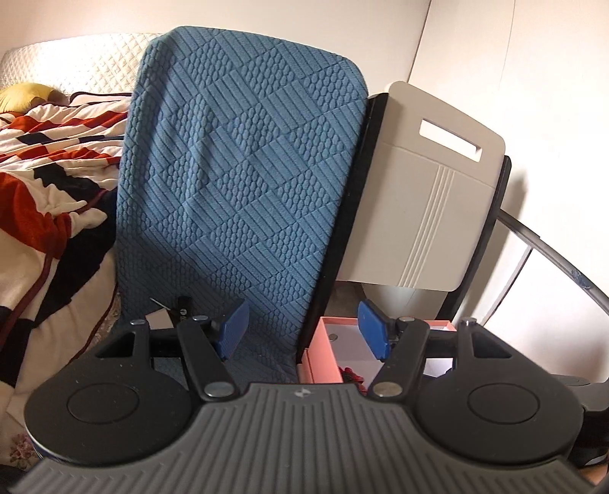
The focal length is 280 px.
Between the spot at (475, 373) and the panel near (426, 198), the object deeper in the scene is the panel near (426, 198).
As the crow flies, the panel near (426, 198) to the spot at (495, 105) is 54.0 centimetres.
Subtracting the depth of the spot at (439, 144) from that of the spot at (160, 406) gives -37.9 centimetres.
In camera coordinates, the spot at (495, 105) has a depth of 65.7 centimetres.
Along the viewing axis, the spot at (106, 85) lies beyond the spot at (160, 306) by 53.4 centimetres.
